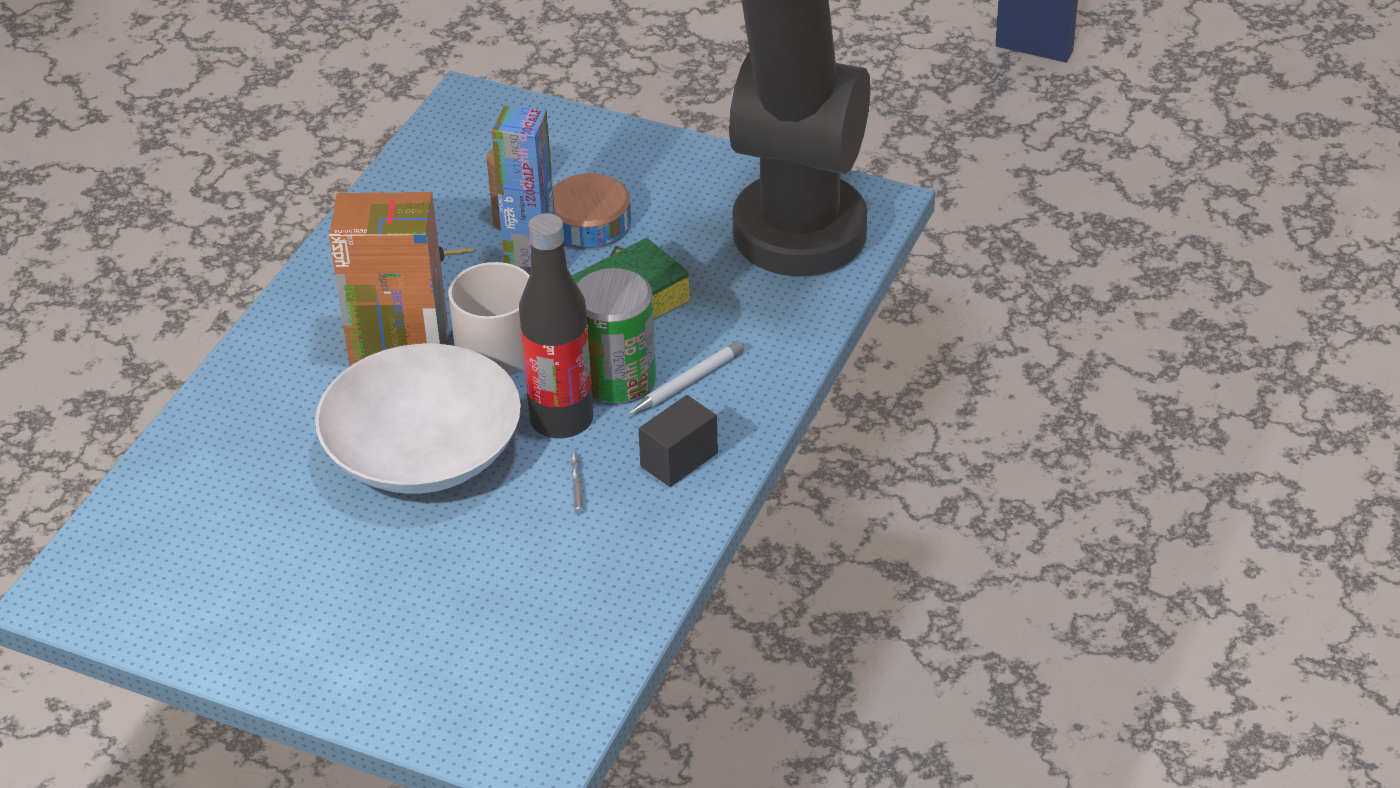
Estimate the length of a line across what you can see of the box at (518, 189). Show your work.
Physical span ≈ 5.2 cm
Edge pixels: (497, 191), (552, 187)
Span in the image = √((552 - 497)² + (191 - 187)²) = 55 px
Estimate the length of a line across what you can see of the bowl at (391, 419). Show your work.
Physical span ≈ 18.5 cm
Edge pixels: (315, 419), (518, 419)
Span in the image = 518 - 315 = 203 px
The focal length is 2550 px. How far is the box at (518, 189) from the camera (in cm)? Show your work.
Depth = focal length × physical span / span in the image = 2550 × 5.2 / 55 = 241.1 cm
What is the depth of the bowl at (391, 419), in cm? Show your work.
Depth = focal length × physical span / span in the image = 2550 × 18.5 / 203 = 232.4 cm
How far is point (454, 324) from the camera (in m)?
2.40
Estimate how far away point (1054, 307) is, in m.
3.44
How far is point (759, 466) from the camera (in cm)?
232.4
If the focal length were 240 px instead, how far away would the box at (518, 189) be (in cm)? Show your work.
Depth = focal length × physical span / span in the image = 240 × 5.2 / 55 = 22.7 cm
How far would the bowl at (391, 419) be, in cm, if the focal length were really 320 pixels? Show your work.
Depth = focal length × physical span / span in the image = 320 × 18.5 / 203 = 29.2 cm
